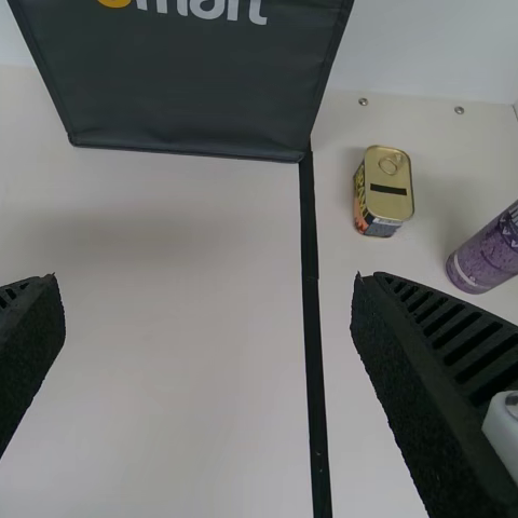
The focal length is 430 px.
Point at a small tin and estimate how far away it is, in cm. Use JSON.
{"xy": [384, 202], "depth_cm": 47.3}
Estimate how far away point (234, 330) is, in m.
0.444
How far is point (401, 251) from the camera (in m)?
0.500
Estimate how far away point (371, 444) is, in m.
0.407
